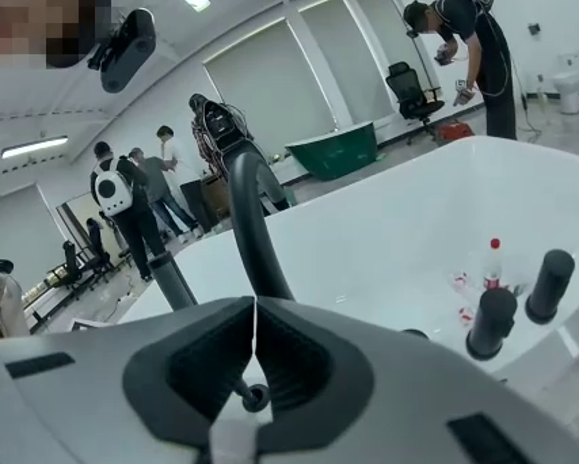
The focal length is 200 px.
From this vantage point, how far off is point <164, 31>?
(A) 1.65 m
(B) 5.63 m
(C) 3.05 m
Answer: A
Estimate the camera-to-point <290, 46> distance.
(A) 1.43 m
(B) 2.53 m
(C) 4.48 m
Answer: B
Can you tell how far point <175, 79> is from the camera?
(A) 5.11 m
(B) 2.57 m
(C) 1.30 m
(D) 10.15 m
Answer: B
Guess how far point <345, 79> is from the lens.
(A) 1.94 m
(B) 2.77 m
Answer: B
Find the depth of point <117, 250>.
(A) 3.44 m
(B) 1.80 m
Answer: A
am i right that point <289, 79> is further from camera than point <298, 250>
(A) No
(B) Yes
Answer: B
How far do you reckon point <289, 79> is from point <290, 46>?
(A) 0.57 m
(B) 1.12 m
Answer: A
